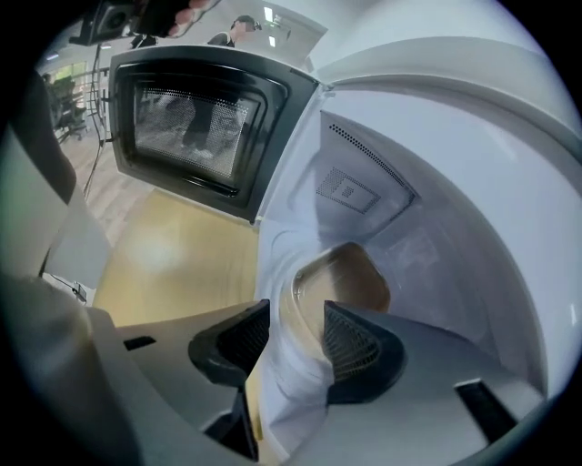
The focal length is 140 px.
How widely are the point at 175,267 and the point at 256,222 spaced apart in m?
0.15

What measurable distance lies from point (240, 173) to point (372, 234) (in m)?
0.30

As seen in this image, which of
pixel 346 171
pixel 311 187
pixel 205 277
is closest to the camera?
pixel 205 277

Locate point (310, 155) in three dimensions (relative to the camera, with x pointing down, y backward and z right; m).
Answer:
(-0.094, -0.155, 0.022)

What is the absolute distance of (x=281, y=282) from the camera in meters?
0.19

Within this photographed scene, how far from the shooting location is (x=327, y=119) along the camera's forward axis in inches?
4.72

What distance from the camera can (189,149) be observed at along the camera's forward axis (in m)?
0.16

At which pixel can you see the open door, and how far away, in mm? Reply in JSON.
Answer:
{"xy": [196, 126], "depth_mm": 140}

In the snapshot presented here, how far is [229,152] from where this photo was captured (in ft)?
0.56

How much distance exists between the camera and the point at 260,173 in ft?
0.60

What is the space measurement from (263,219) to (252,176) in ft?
0.26

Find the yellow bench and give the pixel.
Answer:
(164, 255)

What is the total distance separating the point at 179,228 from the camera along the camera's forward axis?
0.19 metres

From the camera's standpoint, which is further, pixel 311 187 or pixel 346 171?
pixel 311 187

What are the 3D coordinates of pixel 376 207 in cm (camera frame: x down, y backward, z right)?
(-5.1, -25.7, 17.4)

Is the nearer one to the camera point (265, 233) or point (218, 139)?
point (218, 139)

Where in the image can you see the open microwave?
(427, 210)

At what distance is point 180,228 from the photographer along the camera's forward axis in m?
0.19

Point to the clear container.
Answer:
(346, 272)

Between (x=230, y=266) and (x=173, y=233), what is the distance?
11.2 centimetres

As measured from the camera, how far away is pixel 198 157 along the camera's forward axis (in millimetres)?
174
